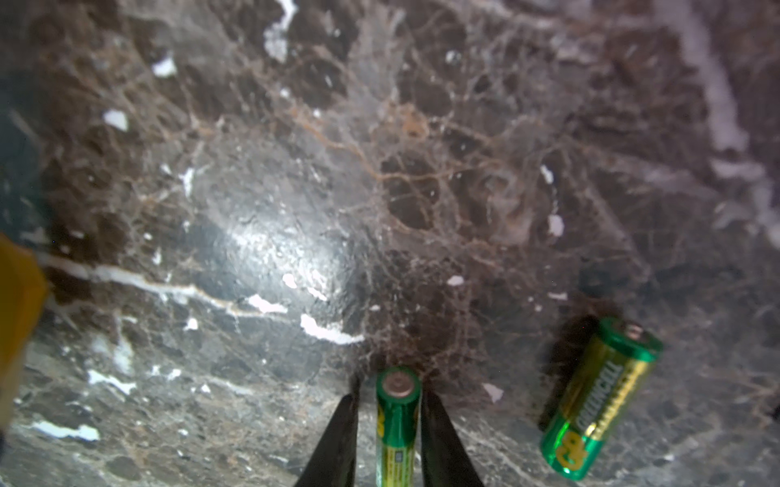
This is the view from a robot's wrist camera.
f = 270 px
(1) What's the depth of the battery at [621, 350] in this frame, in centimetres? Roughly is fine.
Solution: ~7 cm
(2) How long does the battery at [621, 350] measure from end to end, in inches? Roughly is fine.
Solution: ~2 in
